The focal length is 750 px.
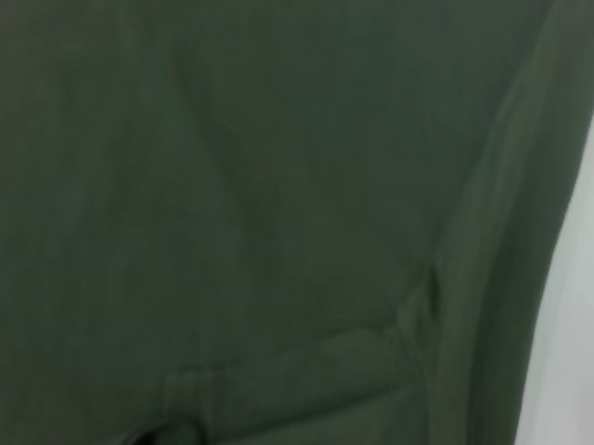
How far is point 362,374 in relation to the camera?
0.283 meters

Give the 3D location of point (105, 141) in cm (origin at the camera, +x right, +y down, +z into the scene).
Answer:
(-9.2, -3.9, 36.1)

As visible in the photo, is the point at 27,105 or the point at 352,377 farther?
the point at 27,105

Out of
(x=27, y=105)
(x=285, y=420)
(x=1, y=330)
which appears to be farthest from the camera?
(x=27, y=105)

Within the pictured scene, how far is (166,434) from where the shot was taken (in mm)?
275

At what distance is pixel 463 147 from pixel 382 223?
5.0cm

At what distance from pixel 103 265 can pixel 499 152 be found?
0.582 ft

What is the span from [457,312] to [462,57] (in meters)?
0.126

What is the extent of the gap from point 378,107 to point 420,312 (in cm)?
10.2

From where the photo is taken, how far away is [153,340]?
304 mm

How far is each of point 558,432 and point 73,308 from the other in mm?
198

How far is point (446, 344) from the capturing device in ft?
0.928

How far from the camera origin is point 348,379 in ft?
0.926

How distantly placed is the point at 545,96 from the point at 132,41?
0.206 meters

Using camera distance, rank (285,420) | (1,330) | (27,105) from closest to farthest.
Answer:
1. (285,420)
2. (1,330)
3. (27,105)

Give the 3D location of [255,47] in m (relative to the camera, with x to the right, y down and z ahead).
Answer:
(-0.021, -0.087, 0.373)

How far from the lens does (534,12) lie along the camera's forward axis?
1.149 feet

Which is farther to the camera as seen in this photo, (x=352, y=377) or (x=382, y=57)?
(x=382, y=57)

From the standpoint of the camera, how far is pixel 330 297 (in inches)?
11.85

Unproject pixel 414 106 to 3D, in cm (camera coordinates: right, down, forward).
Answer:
(5.3, -5.3, 33.9)

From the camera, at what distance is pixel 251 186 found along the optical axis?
334 mm

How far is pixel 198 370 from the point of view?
0.294 m
